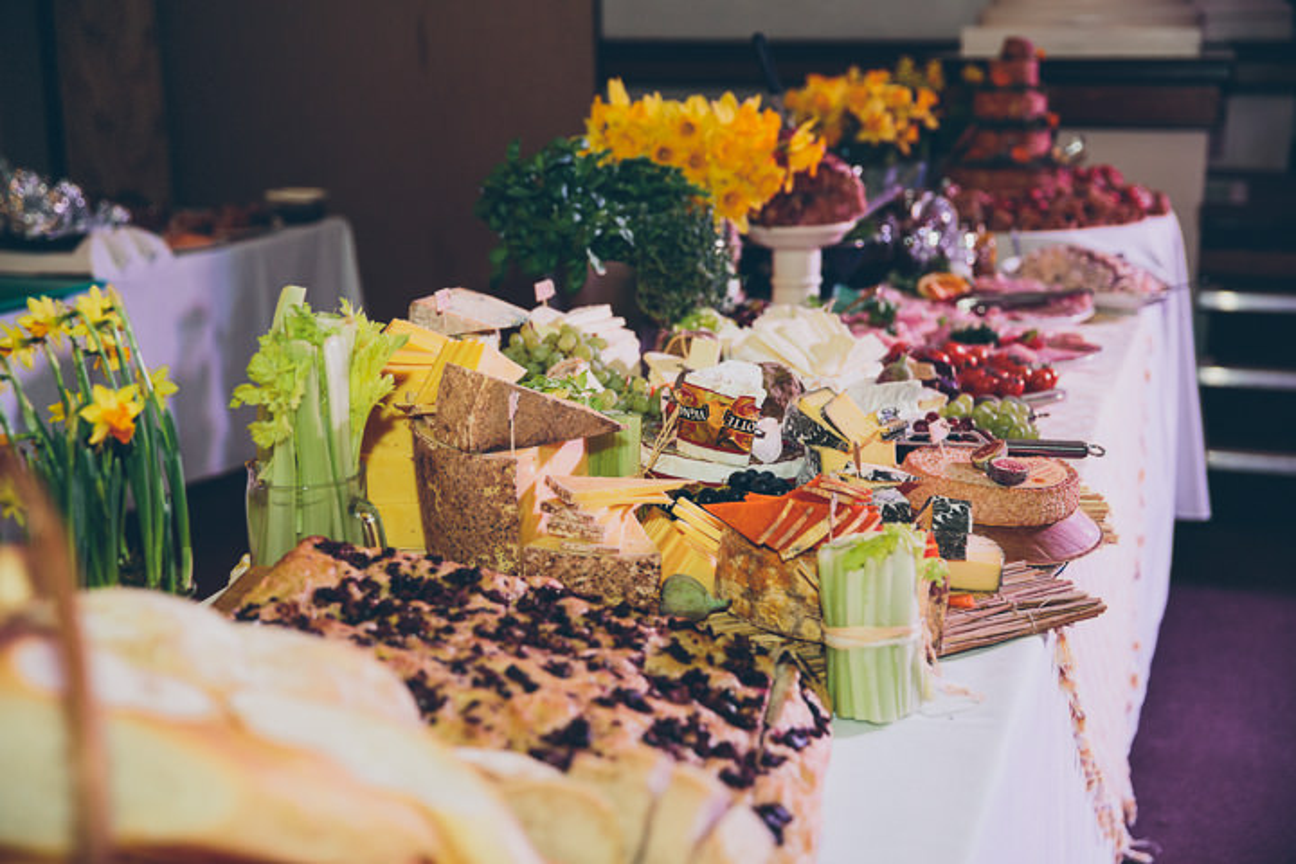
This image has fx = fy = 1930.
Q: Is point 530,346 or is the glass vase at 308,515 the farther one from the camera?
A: Looks like point 530,346.
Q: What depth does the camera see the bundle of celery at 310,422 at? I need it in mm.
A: 1991 millimetres.
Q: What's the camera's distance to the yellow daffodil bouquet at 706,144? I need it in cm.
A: It's 282.7 centimetres away.
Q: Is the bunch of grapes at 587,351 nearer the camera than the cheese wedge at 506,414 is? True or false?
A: false
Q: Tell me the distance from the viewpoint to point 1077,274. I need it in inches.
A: It's 146.4 inches away.
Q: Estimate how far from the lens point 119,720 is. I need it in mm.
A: Roughly 1266 millimetres.
